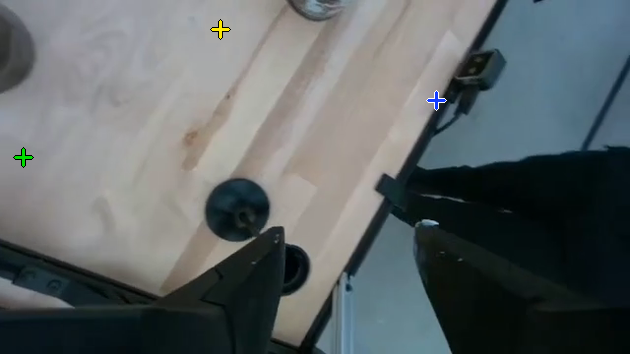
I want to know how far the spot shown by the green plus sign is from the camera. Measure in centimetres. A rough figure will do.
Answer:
About 27 cm
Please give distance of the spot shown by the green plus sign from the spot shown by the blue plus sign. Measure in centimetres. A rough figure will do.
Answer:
About 46 cm
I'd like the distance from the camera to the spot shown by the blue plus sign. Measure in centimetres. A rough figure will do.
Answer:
About 44 cm
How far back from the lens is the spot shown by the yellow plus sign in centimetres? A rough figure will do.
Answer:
About 32 cm
